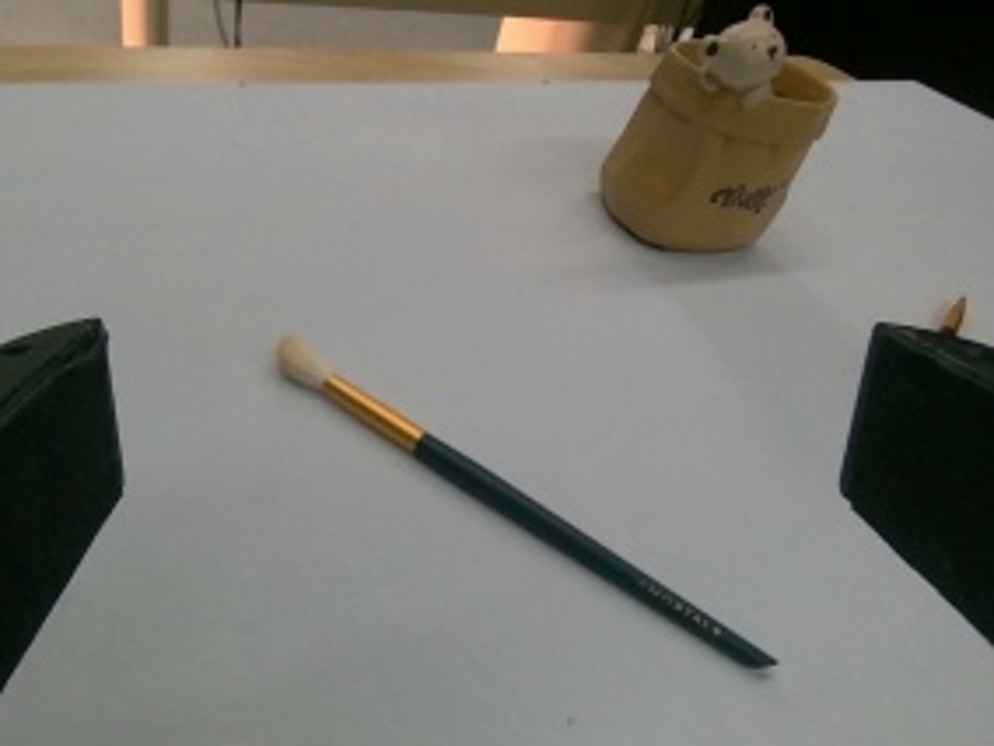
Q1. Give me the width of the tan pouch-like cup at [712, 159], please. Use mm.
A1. 74 mm

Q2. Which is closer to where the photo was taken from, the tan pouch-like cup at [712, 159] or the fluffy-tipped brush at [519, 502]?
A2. the fluffy-tipped brush

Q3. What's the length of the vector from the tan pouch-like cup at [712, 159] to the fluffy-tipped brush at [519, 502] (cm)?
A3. 19 cm

